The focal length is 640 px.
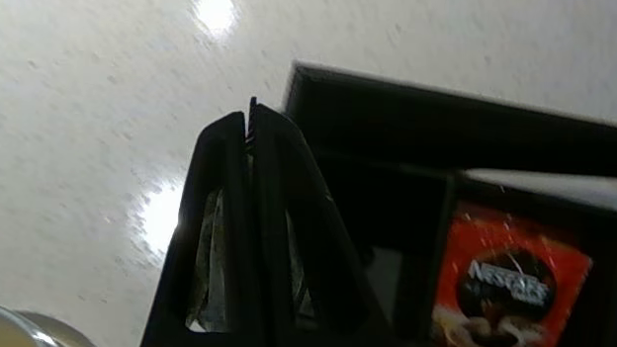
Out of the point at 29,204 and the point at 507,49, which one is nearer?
the point at 29,204

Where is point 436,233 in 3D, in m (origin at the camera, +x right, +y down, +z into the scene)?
(0.061, 0.030, 0.330)

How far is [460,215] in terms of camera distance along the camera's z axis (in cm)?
31.6

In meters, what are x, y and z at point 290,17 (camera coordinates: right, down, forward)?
(-0.014, -0.103, 0.419)

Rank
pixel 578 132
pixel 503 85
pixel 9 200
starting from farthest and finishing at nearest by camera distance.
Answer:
pixel 503 85 > pixel 9 200 > pixel 578 132

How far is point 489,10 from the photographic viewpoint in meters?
0.429

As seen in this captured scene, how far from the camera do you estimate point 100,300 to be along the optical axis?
1.136 feet

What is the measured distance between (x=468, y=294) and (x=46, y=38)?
0.984 feet

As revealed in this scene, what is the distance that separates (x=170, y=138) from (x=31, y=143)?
0.290 feet

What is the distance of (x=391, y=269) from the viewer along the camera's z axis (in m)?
0.351

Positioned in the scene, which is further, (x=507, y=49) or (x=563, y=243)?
(x=507, y=49)

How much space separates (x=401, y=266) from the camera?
352 mm

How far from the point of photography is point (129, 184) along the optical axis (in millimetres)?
370

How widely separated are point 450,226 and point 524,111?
6.1cm

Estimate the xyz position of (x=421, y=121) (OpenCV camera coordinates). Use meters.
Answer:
(0.050, -0.025, 0.306)

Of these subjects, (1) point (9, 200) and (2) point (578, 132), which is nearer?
(2) point (578, 132)

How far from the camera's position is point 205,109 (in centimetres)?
39.1

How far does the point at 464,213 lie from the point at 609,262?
0.206ft

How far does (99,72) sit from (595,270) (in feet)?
0.973

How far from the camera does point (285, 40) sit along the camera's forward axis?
1.354ft

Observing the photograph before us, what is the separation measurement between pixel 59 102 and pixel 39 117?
0.016 metres

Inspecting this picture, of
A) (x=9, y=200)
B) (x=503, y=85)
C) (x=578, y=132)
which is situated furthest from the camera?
(x=503, y=85)

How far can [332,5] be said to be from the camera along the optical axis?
0.424m
